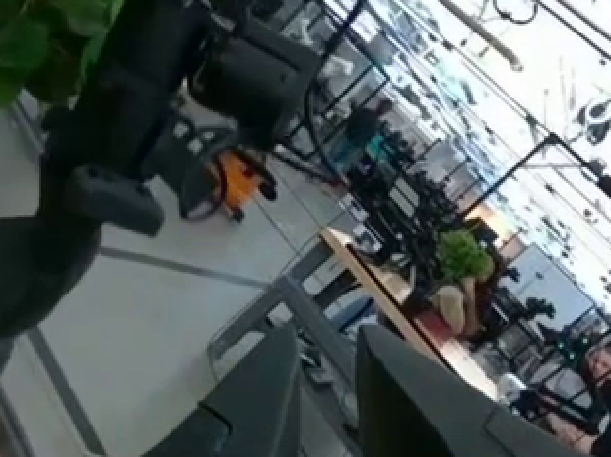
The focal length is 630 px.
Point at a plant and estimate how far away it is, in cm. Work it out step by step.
Location: (466, 261)
Endpoints: (438, 256), (487, 253)
Apparent size = sqrt((487 - 438)^2 + (256 - 253)^2) = 49 px
Real size ≈ 20.1 cm
Distance = focal length * real size / apparent size = 630 * 20.1 / 49 = 258.4 cm
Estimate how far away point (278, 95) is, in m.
0.42
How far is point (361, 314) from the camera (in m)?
2.77
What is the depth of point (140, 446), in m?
2.21
